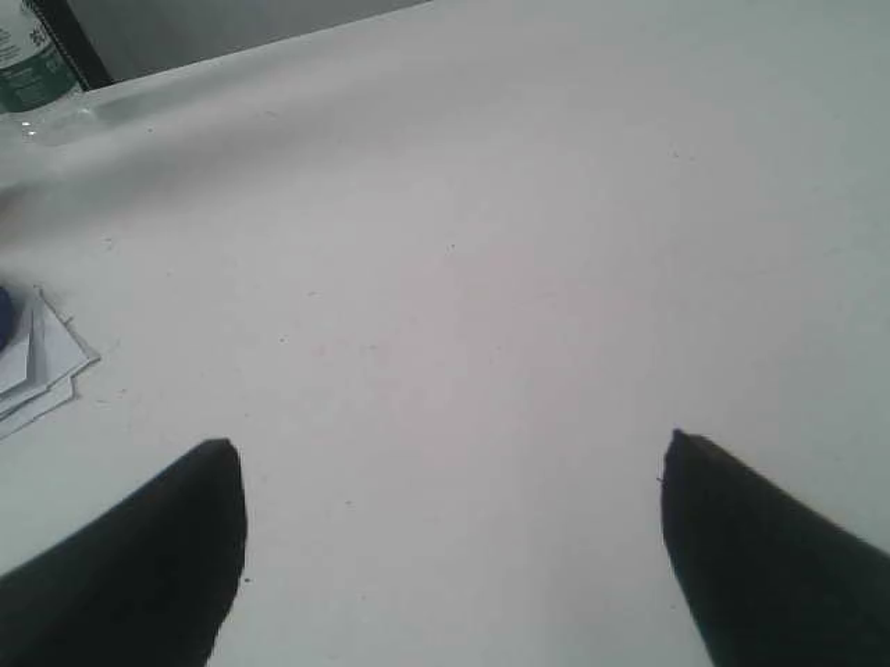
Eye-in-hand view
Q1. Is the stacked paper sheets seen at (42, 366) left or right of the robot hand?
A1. left

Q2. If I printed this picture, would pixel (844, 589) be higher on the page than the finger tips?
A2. no

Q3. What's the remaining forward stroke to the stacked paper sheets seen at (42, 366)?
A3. 24 centimeters

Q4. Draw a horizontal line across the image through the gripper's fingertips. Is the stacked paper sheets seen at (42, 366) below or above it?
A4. above

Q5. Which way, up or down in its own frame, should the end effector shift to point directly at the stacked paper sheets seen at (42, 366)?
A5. down

